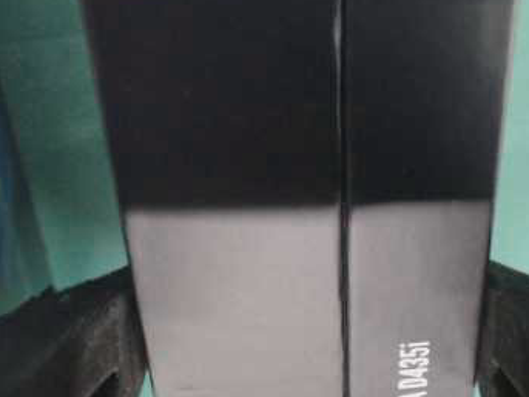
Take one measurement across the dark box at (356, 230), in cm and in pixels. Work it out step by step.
Real span: about 5.1 cm
Opposite edges: (127, 230), (491, 230)
Apparent span = 491 - 127 = 364 px
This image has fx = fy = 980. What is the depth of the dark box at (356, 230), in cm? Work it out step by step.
Distance from the camera = focal length * real span / apparent span = 980 * 5.1 / 364 = 13.7 cm
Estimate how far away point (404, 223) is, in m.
0.14
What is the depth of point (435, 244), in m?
0.14
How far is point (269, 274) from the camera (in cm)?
14.2
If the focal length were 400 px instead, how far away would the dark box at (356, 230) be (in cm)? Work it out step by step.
Distance from the camera = focal length * real span / apparent span = 400 * 5.1 / 364 = 5.6 cm
